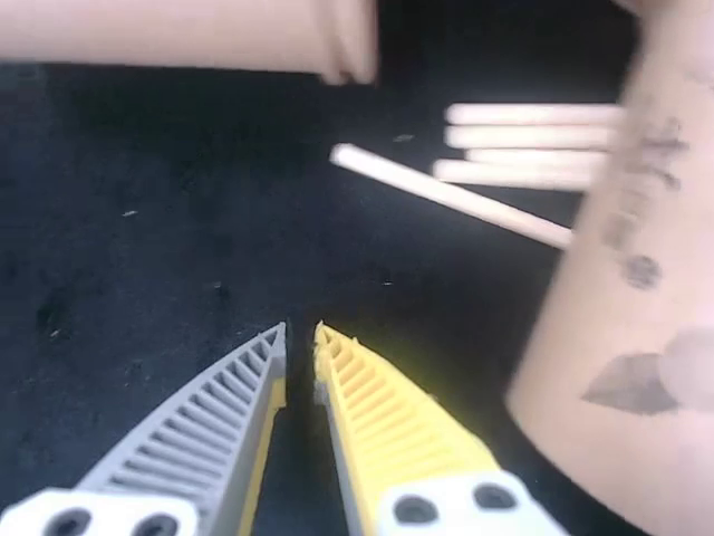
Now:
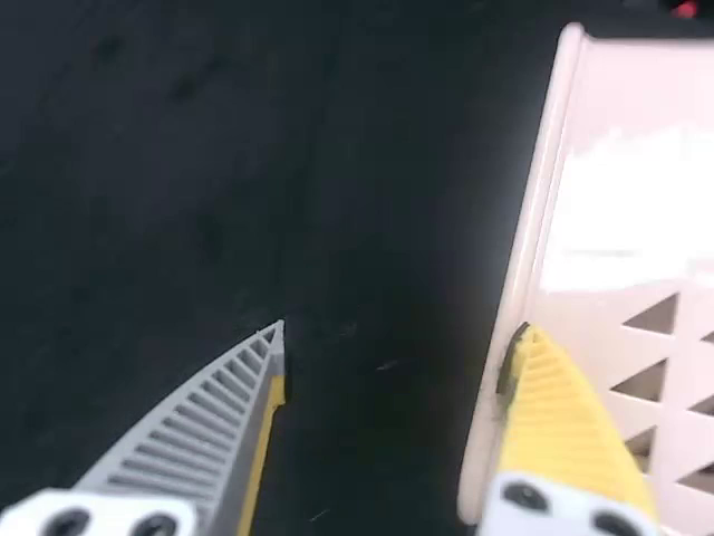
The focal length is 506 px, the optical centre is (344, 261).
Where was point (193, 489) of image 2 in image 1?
on the gripper
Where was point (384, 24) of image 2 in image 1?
out of view
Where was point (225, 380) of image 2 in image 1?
on the gripper
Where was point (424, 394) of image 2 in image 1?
out of view
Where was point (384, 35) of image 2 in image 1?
out of view
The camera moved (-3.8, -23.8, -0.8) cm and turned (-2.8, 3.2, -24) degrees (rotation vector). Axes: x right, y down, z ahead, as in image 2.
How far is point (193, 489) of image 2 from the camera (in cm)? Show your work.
Match in image 1: it moves with the camera, so can't triangulate
Depth by eye ≈ 8.1 cm
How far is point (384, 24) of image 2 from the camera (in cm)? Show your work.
Match in image 1: out of view, so can't triangulate
Depth by eye ≈ 17.2 cm
